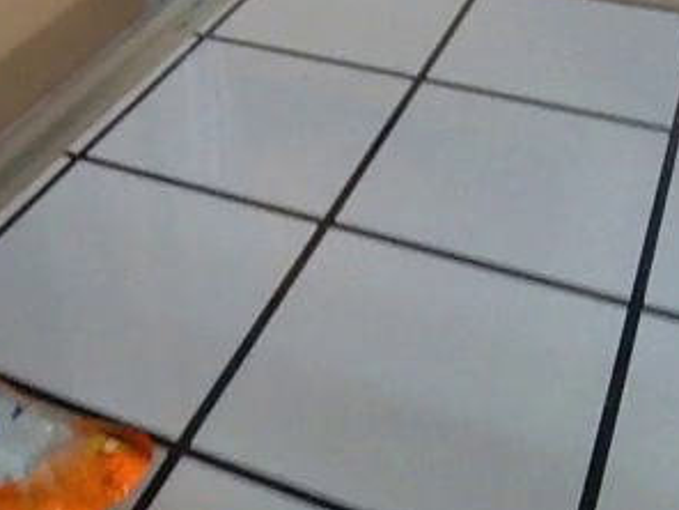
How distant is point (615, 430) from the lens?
0.792 ft

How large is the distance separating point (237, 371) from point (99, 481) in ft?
0.197

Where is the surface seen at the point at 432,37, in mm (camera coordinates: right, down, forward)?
(40, -94, 399)

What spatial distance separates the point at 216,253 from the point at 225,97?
95 mm

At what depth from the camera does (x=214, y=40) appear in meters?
0.397

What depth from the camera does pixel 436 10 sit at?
42.0cm

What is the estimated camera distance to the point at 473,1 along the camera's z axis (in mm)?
426

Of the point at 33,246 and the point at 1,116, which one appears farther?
the point at 1,116

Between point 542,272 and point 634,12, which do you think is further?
point 634,12

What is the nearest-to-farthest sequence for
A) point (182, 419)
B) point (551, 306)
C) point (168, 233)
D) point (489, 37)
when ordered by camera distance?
point (182, 419), point (551, 306), point (168, 233), point (489, 37)

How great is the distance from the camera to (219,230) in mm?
299

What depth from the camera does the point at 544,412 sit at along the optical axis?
245 millimetres

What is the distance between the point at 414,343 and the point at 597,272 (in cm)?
6.6

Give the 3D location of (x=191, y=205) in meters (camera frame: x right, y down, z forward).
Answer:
(-0.051, -0.017, 0.309)

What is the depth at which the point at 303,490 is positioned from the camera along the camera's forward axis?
0.736ft

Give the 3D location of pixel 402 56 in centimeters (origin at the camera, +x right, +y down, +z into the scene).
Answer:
(2.6, -8.4, 38.7)

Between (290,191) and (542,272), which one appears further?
(290,191)

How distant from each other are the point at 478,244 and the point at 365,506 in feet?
0.347

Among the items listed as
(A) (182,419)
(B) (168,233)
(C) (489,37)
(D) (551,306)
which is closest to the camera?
(A) (182,419)

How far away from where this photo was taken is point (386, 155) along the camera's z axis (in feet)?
1.090

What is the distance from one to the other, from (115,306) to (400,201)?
10.3 centimetres

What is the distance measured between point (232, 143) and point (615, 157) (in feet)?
0.454

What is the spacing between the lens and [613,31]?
1.328ft
